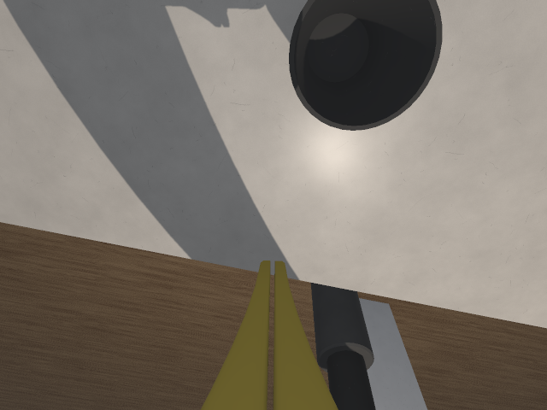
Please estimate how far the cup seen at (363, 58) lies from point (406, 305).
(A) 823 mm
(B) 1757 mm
B
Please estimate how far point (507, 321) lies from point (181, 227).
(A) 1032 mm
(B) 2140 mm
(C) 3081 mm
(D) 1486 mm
B
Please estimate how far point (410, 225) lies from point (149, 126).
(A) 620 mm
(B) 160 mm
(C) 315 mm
C
